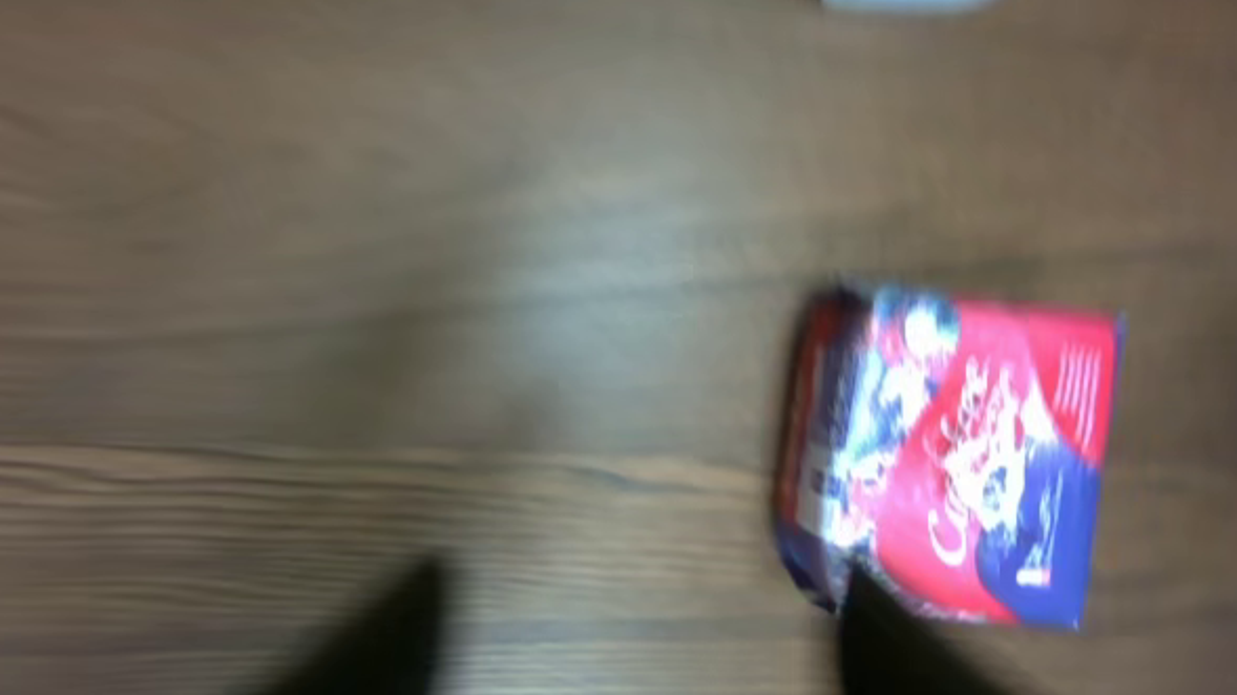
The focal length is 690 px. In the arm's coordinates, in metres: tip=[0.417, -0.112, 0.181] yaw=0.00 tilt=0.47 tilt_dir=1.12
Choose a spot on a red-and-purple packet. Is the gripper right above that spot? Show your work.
Red-and-purple packet: pixel (950, 425)
Spot straight below the gripper: (524, 408)
Gap right in the image ~ 0.155 m
Gap up in the image ~ -0.002 m
Image right, in the arm's axes = (cos(yaw), sin(yaw)) = (cos(0.00), sin(0.00)) = (1.000, 0.000)
Image up, in the arm's axes = (-sin(yaw), cos(yaw)) = (0.000, 1.000)
Move = gap right * image right + gap up * image up = 0.155 * (1.000, 0.000) + (-0.002) * (0.000, 1.000) = (0.155, -0.002) m
Target = tip + move = (0.417, -0.112) + (0.155, -0.002) = (0.572, -0.114) m
Distance to move = sqrt(0.155**2 + (-0.002)**2) = 0.155 m
Lined up (within 0.02 m)? 0.155 >= 0.02, so no
